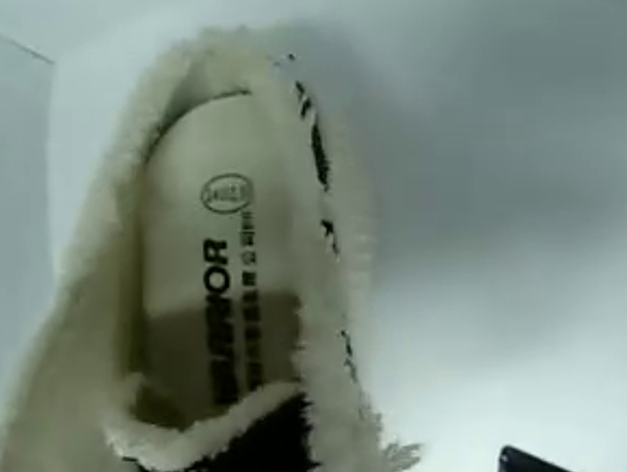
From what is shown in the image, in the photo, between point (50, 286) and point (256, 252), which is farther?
point (50, 286)

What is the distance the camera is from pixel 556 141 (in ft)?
0.454

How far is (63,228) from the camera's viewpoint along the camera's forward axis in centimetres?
17.1

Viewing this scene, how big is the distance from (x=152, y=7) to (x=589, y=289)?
202 mm

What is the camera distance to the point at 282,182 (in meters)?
0.110

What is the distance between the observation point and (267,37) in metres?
0.159

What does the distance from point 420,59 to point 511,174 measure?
0.167ft

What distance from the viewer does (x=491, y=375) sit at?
0.453 feet

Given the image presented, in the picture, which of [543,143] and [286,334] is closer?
[286,334]

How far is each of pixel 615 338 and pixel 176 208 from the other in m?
0.146

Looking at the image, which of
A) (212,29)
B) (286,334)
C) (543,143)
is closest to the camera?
(286,334)

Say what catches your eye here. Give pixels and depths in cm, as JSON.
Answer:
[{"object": "shoe", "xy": [221, 323], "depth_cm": 10.8}]

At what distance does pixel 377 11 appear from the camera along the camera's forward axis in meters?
0.153

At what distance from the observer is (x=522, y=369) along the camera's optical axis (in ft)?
0.447

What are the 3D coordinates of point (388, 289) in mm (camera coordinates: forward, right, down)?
(146, 24, 17)

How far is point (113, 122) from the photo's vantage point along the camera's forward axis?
16.9 centimetres

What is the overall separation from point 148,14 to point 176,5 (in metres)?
0.014

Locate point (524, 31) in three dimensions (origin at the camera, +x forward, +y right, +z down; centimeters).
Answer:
(14.2, 7.2, -7.7)
